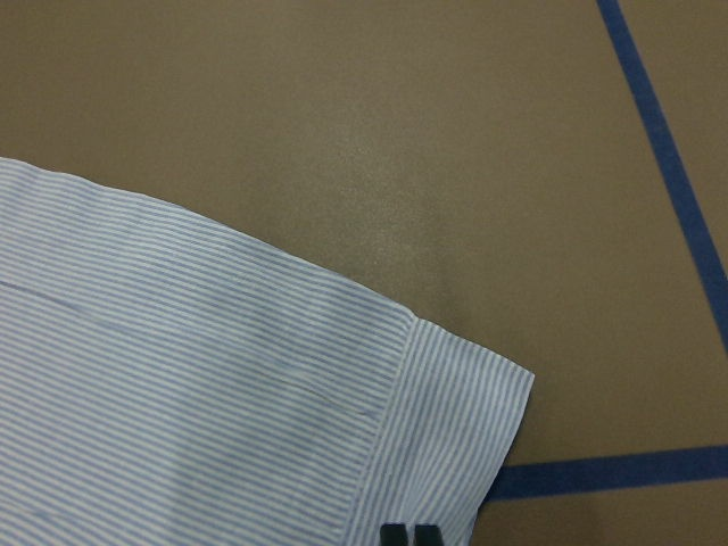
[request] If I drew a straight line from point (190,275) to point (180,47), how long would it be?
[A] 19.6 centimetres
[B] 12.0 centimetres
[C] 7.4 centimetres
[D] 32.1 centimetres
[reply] [B] 12.0 centimetres
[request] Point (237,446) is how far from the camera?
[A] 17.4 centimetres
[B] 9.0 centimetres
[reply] [A] 17.4 centimetres
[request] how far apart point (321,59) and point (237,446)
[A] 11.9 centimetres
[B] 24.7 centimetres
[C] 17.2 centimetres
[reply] [C] 17.2 centimetres
